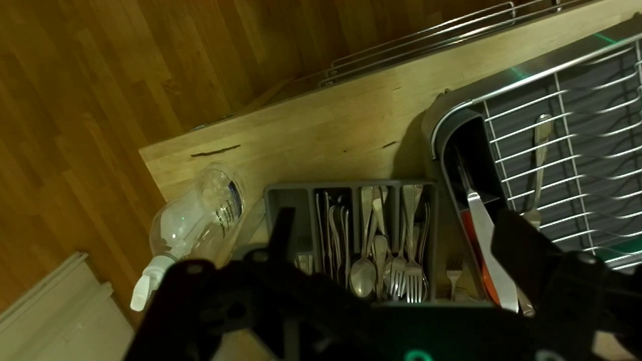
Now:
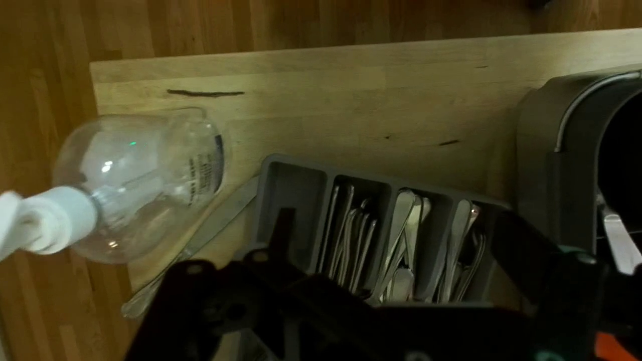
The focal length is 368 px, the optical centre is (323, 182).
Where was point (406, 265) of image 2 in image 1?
[380, 232]
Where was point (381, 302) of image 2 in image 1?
[370, 259]
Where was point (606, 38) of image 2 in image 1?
[484, 45]
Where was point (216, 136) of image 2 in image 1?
[230, 183]
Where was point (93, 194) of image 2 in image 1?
[172, 253]
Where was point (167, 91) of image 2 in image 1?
[191, 156]
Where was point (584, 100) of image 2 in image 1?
[441, 125]
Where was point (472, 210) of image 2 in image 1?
[416, 188]
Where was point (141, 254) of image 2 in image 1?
hidden
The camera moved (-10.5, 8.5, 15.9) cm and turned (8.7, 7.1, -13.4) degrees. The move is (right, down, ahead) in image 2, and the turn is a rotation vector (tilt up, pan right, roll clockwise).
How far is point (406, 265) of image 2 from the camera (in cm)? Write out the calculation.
Match in image 1: (380, 232)
Lens distortion: small
Without the rotation = (380, 232) rotated by (-8.7, -7.1, 13.4) degrees = (315, 296)
Disparity in x = 315 - 406 = -91 px
Pixels from centre = 315 - 323 = -8 px
Depth = (focal length × move right - pixels from centre × move ahead) / disparity = (368 × (-10.5) - (-8) × 15.9) / (-91) = (-3864 - (-127.2)) / (-91) = -3736.8 / (-91) = 41.1 cm
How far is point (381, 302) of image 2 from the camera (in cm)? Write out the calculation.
Match in image 1: (370, 259)
Lens distortion: small
Without the rotation = (370, 259) rotated by (-8.7, -7.1, 13.4) degrees = (299, 323)
Disparity in x = 299 - 381 = -82 px
Pixels from centre = 299 - 323 = -24 px
Depth = (focal length × move right - pixels from centre × move ahead) / disparity = (368 × (-10.5) - (-24) × 15.9) / (-82) = (-3864 - (-381.6)) / (-82) = -3482.4 / (-82) = 42.5 cm
